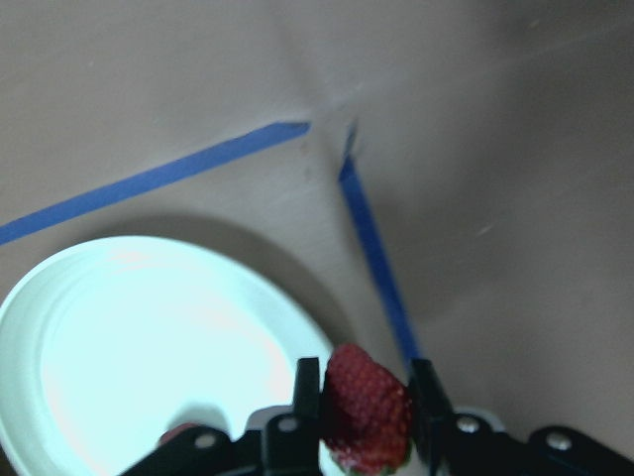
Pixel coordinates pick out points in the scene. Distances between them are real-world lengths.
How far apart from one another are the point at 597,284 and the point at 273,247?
0.493 ft

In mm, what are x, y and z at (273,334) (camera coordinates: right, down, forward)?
(-26, 48, 229)

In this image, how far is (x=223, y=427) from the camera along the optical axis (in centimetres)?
25.2

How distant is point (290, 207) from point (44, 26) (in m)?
0.142

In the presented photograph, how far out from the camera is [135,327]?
0.243 m

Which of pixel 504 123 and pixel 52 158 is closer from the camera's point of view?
pixel 504 123

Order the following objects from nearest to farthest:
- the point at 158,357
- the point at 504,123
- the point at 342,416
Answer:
the point at 342,416, the point at 504,123, the point at 158,357

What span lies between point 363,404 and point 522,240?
118mm

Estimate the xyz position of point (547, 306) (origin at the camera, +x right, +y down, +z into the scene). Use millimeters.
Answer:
(103, 32, 215)

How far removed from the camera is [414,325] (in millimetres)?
227

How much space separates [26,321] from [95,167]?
3.47 inches

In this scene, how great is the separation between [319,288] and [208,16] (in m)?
0.134

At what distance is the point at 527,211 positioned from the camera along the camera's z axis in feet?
0.673

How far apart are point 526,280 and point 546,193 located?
0.133 feet

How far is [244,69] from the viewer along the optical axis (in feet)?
0.677

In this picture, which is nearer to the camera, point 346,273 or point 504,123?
point 504,123

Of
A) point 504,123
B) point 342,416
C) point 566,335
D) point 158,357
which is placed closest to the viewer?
point 342,416

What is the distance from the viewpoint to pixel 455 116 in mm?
199

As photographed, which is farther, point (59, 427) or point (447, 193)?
point (59, 427)

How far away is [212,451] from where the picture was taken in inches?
3.88

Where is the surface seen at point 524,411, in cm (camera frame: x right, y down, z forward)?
(9.9, 8.6, 23.0)

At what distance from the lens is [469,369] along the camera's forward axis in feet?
0.750

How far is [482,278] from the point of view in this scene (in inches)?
8.49
